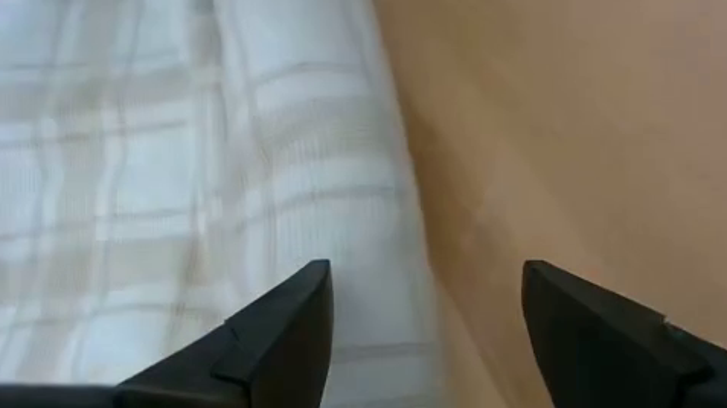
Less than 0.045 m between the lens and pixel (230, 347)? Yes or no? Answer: No
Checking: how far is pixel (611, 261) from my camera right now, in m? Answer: 0.155
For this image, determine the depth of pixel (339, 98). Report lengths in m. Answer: 0.155
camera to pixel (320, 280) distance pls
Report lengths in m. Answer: 0.094
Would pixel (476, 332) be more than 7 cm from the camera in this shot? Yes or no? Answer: Yes
